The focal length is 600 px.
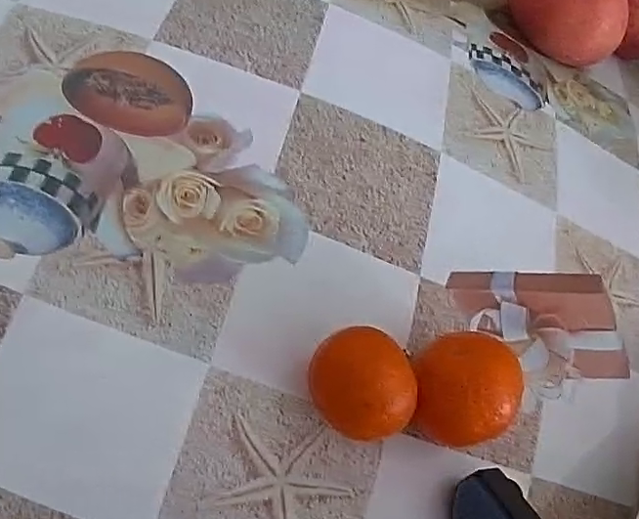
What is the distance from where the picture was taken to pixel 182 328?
0.191 metres

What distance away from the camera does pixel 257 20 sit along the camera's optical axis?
256 millimetres

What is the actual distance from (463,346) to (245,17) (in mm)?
169

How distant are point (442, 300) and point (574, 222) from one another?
0.094 metres

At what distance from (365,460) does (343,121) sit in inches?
5.30

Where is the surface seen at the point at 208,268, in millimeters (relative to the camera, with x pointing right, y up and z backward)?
(-38, -3, -203)

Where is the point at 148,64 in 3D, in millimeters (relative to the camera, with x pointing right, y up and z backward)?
(-67, 80, -229)

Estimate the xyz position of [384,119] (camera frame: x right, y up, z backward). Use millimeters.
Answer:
(29, 60, -254)

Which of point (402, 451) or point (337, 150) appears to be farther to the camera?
point (337, 150)

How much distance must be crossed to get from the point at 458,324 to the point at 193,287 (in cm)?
10.1

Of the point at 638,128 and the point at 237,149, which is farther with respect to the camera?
the point at 638,128

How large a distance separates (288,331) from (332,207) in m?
0.054

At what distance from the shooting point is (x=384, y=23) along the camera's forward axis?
0.281 metres

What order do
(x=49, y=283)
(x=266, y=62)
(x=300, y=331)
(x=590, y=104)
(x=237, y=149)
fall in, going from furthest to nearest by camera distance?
(x=590, y=104), (x=266, y=62), (x=237, y=149), (x=300, y=331), (x=49, y=283)

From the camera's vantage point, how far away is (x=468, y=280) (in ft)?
0.777

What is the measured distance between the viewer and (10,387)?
16.4cm

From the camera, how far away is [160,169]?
0.694 ft

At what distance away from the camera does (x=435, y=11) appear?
0.304 m

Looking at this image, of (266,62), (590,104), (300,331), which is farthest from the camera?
(590,104)

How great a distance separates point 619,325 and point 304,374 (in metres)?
0.160

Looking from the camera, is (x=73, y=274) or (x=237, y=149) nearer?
(x=73, y=274)

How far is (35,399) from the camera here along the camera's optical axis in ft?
0.543

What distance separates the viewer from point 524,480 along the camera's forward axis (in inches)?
8.32
